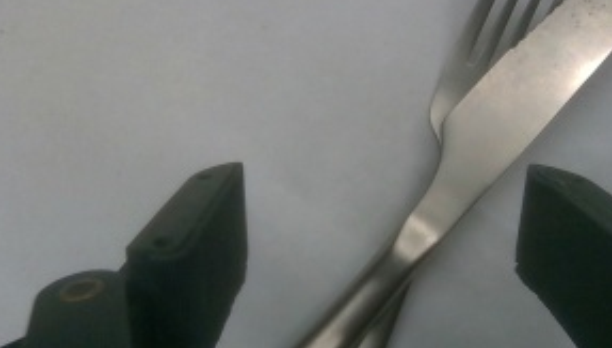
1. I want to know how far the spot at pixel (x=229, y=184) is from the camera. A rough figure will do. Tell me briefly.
In camera coordinates, the spot at pixel (x=229, y=184) has a depth of 9 centimeters.
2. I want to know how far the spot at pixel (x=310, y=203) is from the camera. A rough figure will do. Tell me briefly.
In camera coordinates, the spot at pixel (x=310, y=203) has a depth of 14 centimeters.
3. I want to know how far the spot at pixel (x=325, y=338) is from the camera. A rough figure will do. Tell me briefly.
In camera coordinates, the spot at pixel (x=325, y=338) has a depth of 13 centimeters.
